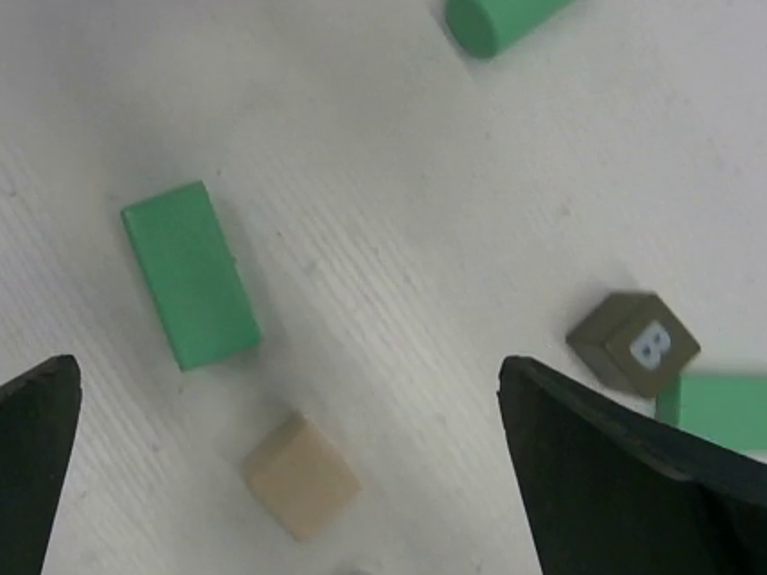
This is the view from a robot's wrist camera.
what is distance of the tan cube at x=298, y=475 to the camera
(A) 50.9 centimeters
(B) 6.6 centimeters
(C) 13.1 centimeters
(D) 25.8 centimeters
D
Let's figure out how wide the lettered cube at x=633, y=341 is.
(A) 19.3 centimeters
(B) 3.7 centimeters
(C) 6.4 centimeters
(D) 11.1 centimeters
B
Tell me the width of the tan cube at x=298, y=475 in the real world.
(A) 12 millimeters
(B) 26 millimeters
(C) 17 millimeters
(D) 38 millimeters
D
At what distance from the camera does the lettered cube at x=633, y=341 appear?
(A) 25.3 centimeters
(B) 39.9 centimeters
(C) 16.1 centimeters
A
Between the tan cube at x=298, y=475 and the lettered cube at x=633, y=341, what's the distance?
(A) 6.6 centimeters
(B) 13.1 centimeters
B
